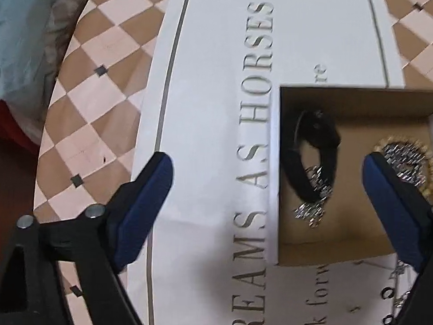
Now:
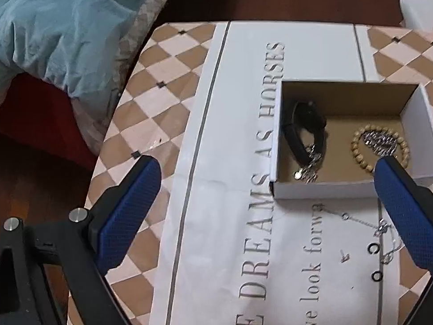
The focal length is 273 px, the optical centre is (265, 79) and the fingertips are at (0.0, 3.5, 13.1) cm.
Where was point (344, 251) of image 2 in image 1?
[354, 300]
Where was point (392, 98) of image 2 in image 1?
[425, 103]
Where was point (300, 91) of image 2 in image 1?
[305, 95]
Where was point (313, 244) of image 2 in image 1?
[318, 297]
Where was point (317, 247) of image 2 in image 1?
[322, 299]
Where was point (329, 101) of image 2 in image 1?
[344, 107]
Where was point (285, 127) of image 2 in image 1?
[285, 153]
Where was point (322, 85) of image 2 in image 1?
[341, 89]
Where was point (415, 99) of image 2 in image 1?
out of view
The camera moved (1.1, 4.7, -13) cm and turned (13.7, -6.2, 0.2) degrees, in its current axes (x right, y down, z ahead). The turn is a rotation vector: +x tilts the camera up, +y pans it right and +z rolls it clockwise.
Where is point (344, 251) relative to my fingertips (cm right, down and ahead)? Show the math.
Match in image 1: (354, 300)
Lens distortion: too large to triangulate
Depth ≈ 24.3 cm
Right of the camera ≈ 8.6 cm
Down from the camera ≈ 18.5 cm
Offset = (right, down, depth) − fingertips = (8.6, 18.5, 24.3) − (0.0, 3.5, 13.1) = (8.6, 15.0, 11.2) cm
If I closed now, would that point be between the fingertips? no
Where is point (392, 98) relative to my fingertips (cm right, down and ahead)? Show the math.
Match in image 1: (425, 103)
Lens distortion: too large to triangulate
Depth ≈ 31.7 cm
Right of the camera ≈ 16.1 cm
Down from the camera ≈ 2.3 cm
Offset = (right, down, depth) − fingertips = (16.1, 2.3, 31.7) − (0.0, 3.5, 13.1) = (16.1, -1.2, 18.6) cm
If I closed now, would that point be between the fingertips? no
